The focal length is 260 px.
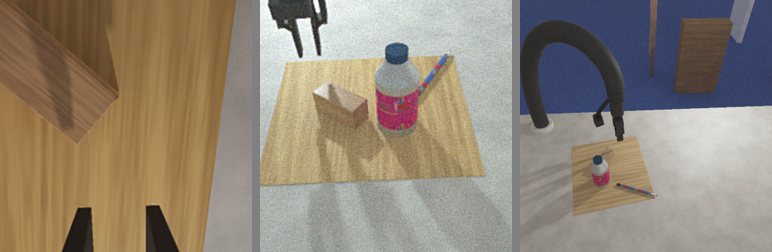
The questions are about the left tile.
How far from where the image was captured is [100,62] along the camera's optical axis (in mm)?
164

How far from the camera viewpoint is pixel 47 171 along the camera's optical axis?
17.7cm

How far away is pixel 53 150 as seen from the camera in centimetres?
17.4

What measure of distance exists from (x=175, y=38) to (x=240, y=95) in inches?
2.21

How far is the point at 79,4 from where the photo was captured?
0.16m

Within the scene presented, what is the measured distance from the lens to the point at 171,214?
0.18 metres

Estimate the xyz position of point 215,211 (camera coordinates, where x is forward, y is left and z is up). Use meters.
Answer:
(0.186, -0.063, -0.061)

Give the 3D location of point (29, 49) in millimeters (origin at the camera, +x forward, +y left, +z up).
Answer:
(126, 47, 37)

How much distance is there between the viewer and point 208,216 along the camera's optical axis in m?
0.19

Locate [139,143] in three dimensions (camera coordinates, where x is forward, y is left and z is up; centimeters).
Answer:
(17.4, -0.9, -1.2)

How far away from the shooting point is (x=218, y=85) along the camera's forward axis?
168 mm

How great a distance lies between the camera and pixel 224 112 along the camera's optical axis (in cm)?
17.3

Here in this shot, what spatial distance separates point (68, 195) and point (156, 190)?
62mm

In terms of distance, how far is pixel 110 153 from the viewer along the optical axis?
0.575 feet
